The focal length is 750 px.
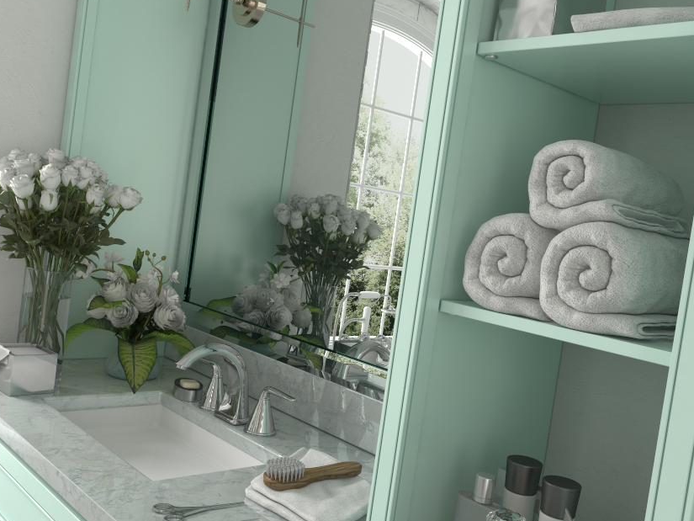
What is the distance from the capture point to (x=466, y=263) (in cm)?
117

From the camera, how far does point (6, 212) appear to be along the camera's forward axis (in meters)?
2.11

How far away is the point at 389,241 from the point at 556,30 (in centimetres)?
82

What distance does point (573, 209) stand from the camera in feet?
3.47

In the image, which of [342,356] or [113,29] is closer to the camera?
[342,356]

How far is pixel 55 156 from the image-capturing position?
205 centimetres

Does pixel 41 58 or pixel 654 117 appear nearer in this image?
pixel 654 117

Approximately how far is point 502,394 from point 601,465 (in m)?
0.24

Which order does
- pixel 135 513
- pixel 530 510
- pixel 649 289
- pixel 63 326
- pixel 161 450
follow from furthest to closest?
pixel 63 326
pixel 161 450
pixel 135 513
pixel 530 510
pixel 649 289

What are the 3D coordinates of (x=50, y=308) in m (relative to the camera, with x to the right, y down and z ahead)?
(-0.82, 0.13, 2.06)

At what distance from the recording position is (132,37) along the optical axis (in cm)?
235

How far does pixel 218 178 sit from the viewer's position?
2428 mm

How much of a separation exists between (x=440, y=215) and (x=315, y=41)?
110 centimetres

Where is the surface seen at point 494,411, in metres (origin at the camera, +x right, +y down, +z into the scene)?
(0.27, 0.27, 1.36)

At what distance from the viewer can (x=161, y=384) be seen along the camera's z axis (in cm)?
221

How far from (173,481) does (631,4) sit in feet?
4.20

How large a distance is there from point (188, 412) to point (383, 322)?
0.61 meters

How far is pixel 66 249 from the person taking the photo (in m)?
2.06

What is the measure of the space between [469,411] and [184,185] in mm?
1549

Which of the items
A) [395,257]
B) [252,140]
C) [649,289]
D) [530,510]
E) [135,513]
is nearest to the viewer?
[649,289]

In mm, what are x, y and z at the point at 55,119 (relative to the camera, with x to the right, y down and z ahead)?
(-896, -435, 2280)

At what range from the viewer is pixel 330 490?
57.9 inches

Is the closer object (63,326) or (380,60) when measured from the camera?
(380,60)
